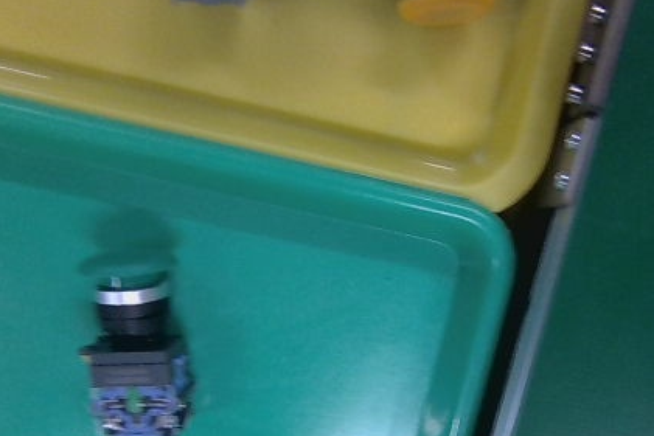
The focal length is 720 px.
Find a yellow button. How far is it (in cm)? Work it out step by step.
Position in the image: (448, 2)
Endpoints: (401, 0), (494, 0)
Apparent span = 494 - 401 = 93 px
Physical span ≈ 3.7 cm
Distance from the camera = focal length × physical span / apparent span = 720 × 3.7 / 93 = 28.6 cm
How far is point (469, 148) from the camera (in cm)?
31.8
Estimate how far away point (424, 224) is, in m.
0.301
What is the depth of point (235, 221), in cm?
31.3
